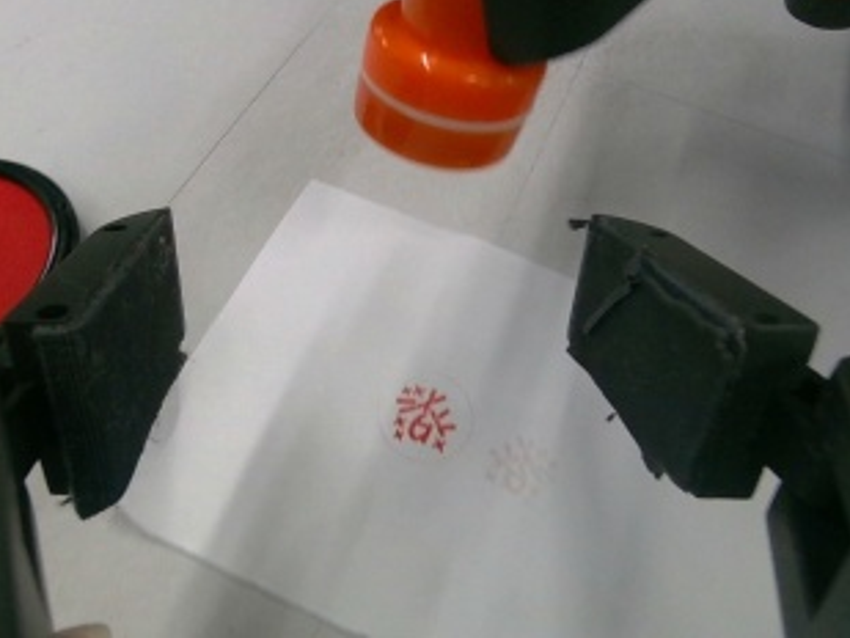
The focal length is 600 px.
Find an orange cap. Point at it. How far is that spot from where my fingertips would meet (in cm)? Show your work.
Where the fingertips would meet: pixel (364, 282), depth ≈ 10.8 cm
Orange cap: pixel (441, 100), depth ≈ 8.0 cm
Forward = object depth − fingertip depth = 8.0 − 10.8 = -2.8 cm
Right of the fingertips ≈ 0.9 cm
Down from the fingertips ≈ -2.3 cm
Straight-line distance = √(forward² + right² + down²) = √((-2.8)² + 0.9² + (-2.3)²) = 3.7 cm
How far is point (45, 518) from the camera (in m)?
0.134
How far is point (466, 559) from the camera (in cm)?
13.2
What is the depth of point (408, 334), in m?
0.158
